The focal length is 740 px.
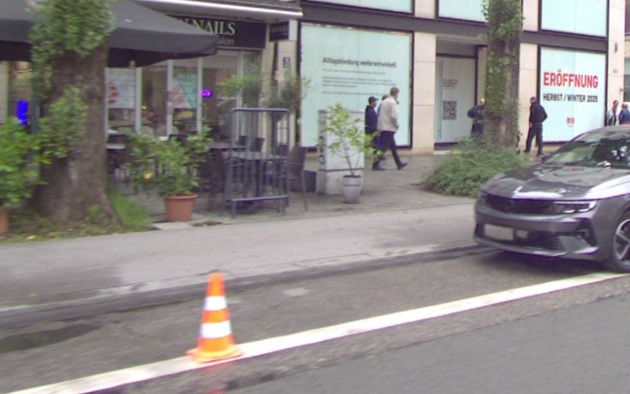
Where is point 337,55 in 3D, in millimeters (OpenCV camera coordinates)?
(617, -3611, 19626)

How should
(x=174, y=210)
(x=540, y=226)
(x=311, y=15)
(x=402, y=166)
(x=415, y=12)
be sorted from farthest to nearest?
(x=415, y=12)
(x=311, y=15)
(x=402, y=166)
(x=174, y=210)
(x=540, y=226)

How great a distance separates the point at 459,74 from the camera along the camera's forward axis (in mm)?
24650

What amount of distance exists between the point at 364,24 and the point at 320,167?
854 cm

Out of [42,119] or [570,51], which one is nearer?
[42,119]

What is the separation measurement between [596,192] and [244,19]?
12439 mm

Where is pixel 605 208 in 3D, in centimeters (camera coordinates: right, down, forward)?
(277, 12, 680)

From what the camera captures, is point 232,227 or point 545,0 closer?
point 232,227

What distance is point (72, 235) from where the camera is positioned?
9275 mm

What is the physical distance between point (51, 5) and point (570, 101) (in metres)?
19.6

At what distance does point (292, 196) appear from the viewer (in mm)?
11956

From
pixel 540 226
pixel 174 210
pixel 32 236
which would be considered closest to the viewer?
pixel 540 226

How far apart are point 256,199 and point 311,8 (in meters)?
9.77

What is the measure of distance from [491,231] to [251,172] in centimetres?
472

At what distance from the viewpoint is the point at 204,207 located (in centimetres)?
1096

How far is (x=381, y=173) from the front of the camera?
15617mm

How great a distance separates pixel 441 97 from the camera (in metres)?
24.3

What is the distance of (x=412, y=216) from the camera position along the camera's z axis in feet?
33.5

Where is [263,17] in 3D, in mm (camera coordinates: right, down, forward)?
(-1219, -4172, 17952)

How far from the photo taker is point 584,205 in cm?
686

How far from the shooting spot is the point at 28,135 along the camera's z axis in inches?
371

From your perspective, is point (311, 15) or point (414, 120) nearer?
point (311, 15)

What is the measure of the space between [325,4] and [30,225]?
462 inches
